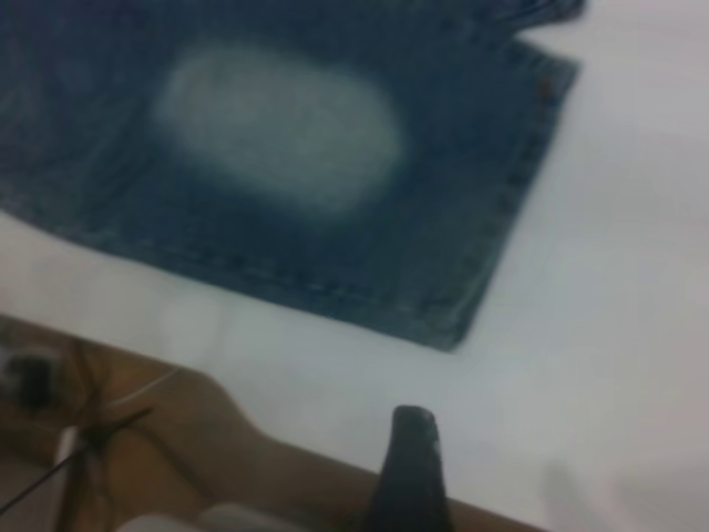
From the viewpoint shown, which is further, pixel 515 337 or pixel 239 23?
pixel 239 23

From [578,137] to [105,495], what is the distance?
356 mm

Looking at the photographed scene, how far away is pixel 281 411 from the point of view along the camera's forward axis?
15.74 inches

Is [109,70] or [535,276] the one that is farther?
[109,70]

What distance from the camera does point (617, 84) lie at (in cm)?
38.2

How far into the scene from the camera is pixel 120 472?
0.424 metres

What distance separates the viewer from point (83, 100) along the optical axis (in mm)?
494

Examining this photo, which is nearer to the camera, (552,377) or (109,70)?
(552,377)

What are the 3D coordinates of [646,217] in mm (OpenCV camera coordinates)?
(158, -29, 361)

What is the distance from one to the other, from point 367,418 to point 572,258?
0.144 meters

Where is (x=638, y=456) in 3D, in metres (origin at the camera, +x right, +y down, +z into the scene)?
(0.144, 0.091, 0.338)

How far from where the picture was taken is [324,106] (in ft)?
1.425

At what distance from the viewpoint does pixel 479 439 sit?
14.27 inches

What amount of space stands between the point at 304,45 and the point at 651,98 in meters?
0.216

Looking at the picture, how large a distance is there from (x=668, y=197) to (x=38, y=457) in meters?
0.415

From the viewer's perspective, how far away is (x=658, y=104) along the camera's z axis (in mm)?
373

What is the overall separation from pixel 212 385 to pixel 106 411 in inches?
3.00

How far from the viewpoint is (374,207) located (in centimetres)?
40.8

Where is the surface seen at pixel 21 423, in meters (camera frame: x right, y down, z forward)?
(-0.219, 0.101, 0.455)

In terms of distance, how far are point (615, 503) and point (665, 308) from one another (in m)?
0.101

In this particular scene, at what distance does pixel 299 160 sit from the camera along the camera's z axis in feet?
1.416
